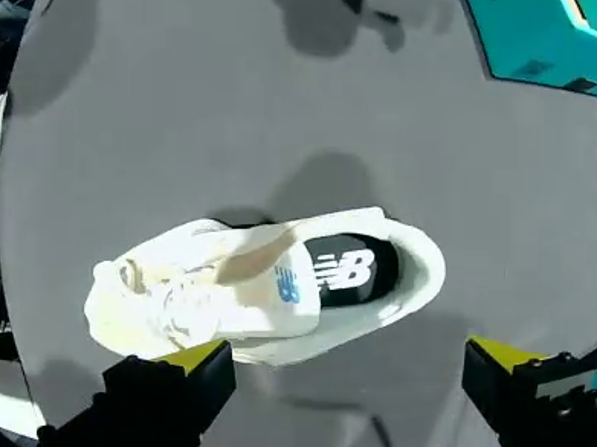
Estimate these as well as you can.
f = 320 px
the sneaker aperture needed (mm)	92
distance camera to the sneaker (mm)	197
